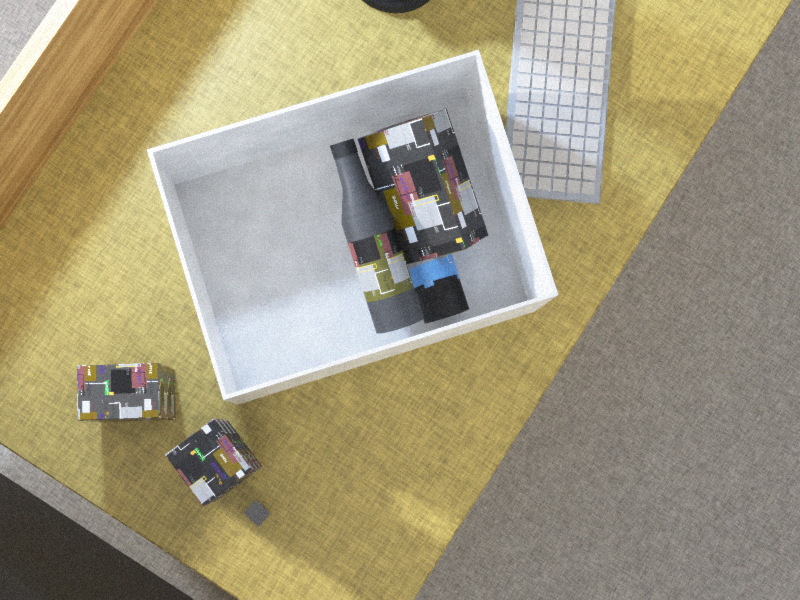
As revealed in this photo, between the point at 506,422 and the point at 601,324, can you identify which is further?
the point at 601,324

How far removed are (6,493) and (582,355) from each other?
1089 millimetres

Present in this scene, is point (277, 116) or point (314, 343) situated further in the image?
point (314, 343)

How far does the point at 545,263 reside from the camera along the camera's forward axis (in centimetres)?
171.4

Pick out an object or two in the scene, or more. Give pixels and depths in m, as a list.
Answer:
- box (424, 186): 1.767 m

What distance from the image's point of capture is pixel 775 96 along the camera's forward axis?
2908 millimetres

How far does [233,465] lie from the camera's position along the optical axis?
169.9 cm

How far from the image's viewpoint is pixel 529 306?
176.4cm

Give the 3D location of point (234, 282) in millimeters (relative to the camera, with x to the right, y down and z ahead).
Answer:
(-213, -22, 1918)

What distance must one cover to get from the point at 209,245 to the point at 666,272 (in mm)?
1213

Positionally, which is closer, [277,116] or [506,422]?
[277,116]

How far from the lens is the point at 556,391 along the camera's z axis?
2839 millimetres

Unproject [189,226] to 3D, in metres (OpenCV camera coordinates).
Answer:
(-0.271, -0.095, 1.922)

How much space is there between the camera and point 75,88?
185.4 centimetres

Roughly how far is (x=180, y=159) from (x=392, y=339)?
0.36 meters

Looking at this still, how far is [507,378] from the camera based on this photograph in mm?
1921

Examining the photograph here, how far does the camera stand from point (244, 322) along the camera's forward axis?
1913mm

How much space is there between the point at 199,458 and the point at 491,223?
19.89 inches
